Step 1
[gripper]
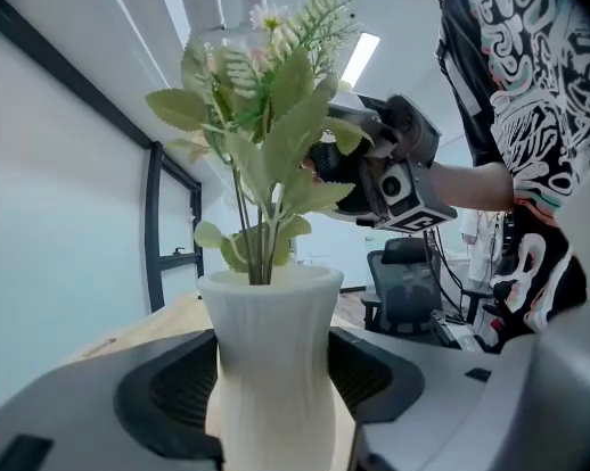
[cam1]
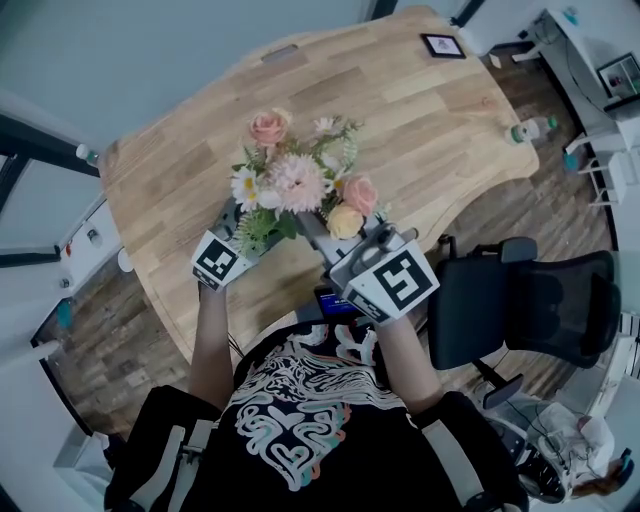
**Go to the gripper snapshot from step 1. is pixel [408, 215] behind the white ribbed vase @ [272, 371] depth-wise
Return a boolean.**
True

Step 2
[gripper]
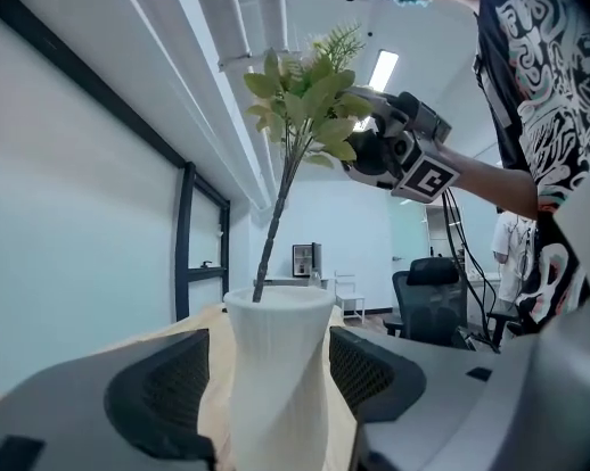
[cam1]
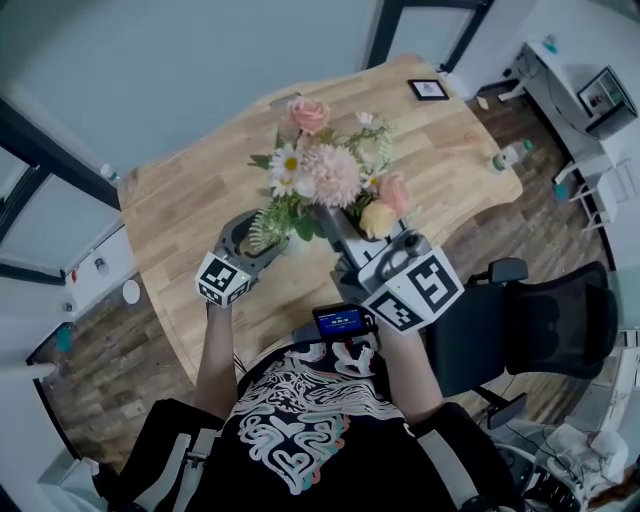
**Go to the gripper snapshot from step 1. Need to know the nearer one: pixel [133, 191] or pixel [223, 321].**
pixel [223, 321]

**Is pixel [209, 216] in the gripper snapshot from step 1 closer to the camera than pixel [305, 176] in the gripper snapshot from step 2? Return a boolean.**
True

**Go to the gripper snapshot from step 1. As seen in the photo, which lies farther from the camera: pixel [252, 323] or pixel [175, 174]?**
pixel [175, 174]

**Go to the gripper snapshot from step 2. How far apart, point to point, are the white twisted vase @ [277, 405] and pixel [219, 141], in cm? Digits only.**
163.6

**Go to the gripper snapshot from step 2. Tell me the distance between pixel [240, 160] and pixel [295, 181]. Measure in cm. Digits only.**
185.0

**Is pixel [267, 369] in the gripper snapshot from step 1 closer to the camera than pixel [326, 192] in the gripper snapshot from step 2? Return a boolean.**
True

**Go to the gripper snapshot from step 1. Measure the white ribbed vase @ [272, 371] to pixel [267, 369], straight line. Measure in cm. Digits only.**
0.3

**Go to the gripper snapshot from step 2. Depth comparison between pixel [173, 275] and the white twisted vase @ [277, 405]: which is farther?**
pixel [173, 275]

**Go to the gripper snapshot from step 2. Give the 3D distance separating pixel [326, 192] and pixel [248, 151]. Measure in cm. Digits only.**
208.4

